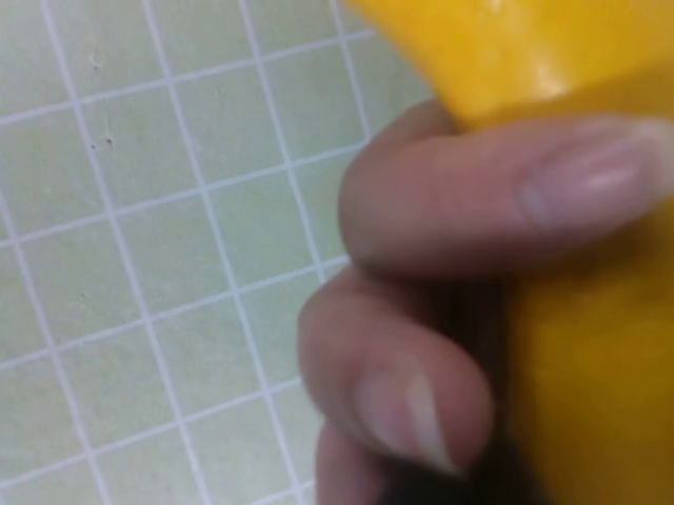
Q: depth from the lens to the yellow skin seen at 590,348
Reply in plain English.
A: The yellow skin seen at 590,348 lies at roughly 0.083 metres from the camera.
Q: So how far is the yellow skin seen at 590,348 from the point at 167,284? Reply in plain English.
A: In the real scene, the yellow skin seen at 590,348 and the point at 167,284 are separated by 0.303 metres, point to point.
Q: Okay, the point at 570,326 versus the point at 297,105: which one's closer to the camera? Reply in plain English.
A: Of the point at 297,105 and the point at 570,326, the one nearer the lens is the point at 570,326.
